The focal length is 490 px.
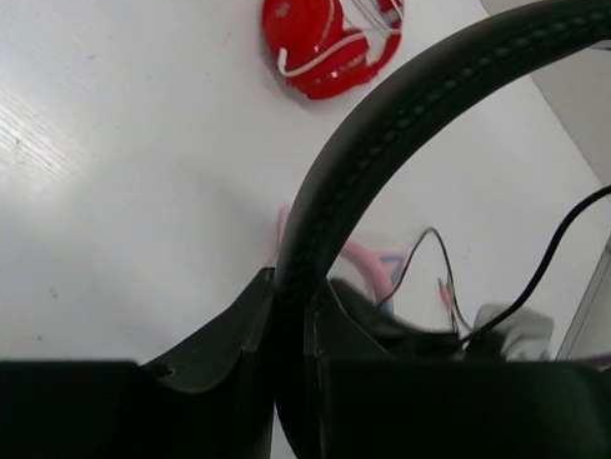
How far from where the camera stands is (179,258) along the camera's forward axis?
48.8cm

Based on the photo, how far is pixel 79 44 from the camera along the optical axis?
0.431 m

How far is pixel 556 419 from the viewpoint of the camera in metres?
0.031

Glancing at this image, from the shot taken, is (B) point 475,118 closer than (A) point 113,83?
No

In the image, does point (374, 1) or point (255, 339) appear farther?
point (374, 1)

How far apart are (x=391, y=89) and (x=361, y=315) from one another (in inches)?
10.32

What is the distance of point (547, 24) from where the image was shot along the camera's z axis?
0.308 ft

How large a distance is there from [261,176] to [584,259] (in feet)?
2.073

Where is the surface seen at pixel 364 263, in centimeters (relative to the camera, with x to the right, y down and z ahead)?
(6.9, 3.9, 57.4)

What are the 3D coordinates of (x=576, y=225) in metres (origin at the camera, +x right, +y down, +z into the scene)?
(0.465, -0.006, 0.829)

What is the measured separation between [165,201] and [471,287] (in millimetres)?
451

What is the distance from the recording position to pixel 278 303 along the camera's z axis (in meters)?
0.114

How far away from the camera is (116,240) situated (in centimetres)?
45.7

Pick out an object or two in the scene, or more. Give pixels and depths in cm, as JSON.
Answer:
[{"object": "red headphones", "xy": [331, 10], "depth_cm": 46.9}]

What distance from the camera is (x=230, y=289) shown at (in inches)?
20.37

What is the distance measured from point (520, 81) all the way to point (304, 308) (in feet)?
2.435

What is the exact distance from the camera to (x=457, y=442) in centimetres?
3.1

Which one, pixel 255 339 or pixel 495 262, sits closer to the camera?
pixel 255 339
